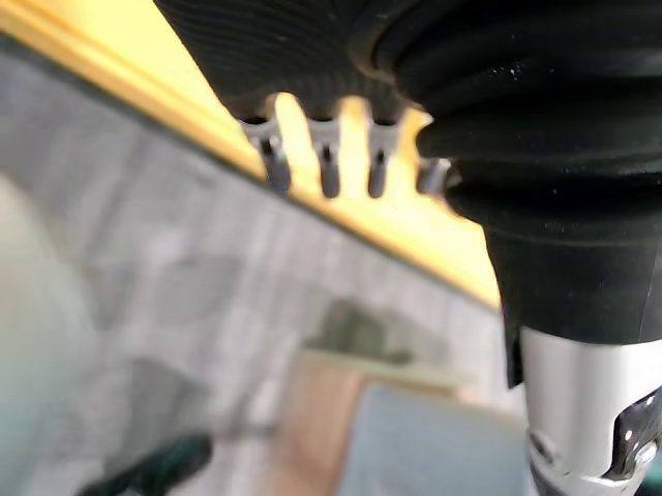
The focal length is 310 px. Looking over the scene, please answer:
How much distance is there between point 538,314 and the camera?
6.5cm

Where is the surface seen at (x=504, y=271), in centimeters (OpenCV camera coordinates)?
(3.6, 0.3, 6.9)

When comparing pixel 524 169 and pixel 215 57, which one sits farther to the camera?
pixel 215 57

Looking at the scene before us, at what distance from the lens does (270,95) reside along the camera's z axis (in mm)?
100

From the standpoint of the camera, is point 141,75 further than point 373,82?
Yes

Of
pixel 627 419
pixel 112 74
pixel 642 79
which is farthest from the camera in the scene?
pixel 112 74

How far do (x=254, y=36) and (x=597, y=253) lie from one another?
0.083 meters

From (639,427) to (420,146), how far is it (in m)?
0.076

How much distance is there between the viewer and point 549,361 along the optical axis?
0.067 metres

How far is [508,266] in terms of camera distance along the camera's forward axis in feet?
0.217

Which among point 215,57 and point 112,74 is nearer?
point 215,57

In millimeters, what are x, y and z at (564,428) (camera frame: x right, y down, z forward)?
(49, 38, 69)

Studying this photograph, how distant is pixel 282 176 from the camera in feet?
0.615

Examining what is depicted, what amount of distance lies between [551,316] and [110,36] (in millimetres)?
330

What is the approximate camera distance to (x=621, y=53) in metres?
0.042

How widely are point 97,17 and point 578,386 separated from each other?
350 mm

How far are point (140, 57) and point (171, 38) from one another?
29 mm

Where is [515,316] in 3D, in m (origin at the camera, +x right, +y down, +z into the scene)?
(0.039, 0.014, 0.071)

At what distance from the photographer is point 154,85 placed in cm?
25.3

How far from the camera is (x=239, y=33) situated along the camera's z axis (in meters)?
0.072

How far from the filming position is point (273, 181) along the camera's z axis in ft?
0.638

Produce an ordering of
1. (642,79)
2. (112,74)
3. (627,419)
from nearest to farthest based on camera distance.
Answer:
(642,79), (627,419), (112,74)
